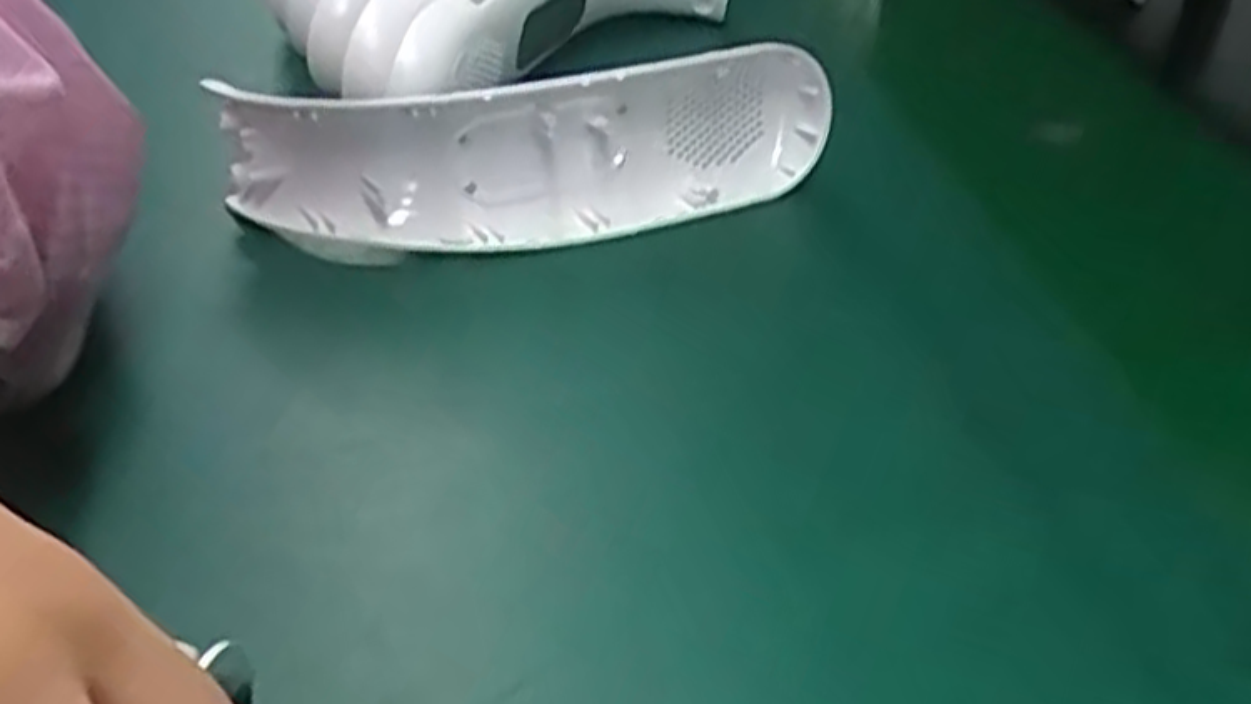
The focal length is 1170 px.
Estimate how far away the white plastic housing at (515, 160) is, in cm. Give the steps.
Endpoints: (232, 176), (829, 136)
True size ~ 19.5 cm
Size in the image = sqrt((829 - 232)**2 + (176 - 136)**2) = 598 px
Depth = focal length * true size / size in the image = 1170 * 19.5 / 598 = 38.2 cm
